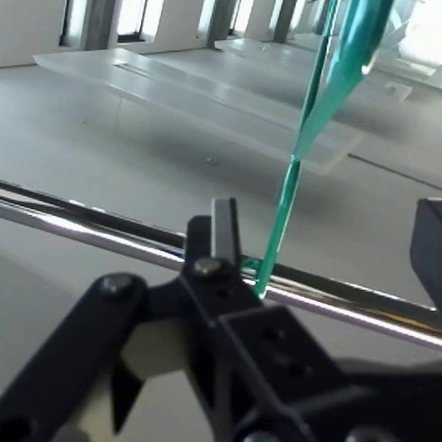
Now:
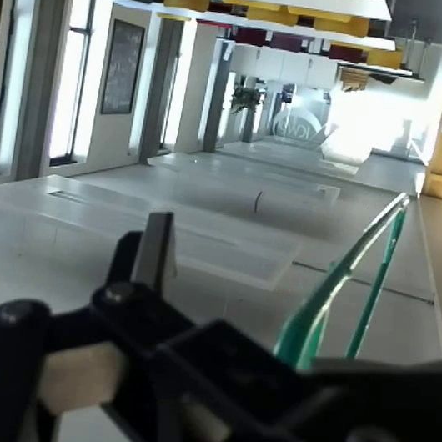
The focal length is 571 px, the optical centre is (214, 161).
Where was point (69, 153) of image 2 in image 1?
[138, 31]
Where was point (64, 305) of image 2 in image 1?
[123, 171]
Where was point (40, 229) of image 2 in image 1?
[105, 101]
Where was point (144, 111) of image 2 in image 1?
out of view
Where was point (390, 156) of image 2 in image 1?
out of view
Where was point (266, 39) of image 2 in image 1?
out of view
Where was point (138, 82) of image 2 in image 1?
out of view
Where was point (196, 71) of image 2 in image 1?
out of view
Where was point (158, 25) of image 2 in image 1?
out of view
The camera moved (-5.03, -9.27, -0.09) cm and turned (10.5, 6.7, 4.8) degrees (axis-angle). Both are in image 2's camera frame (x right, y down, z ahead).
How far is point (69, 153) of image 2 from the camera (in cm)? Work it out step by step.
Same point in image 1: (138, 31)
Lens distortion: small
Without the rotation = (138, 31) rotated by (-10.5, -6.7, -4.8) degrees = (65, 146)
Shift in y = 146 - 153 = -7 px, too small to triangulate
Estimated depth: about 724.3 cm
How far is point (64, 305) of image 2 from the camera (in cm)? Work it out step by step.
Same point in image 1: (123, 171)
Lens distortion: small
Without the rotation = (123, 171) rotated by (-10.5, -6.7, -4.8) degrees = (56, 290)
Shift in y = 290 - 305 = -15 px
Pixels from centre = 290 - 161 = 129 px
Depth = (focal length * move down - pixels from centre * move ahead) / shift = (571 * (-9.27) - 129 * (-0.09)) / (-15) = (-5293.17 - (-11.61)) / (-15) = -5281.56 / (-15) = 352.1 cm
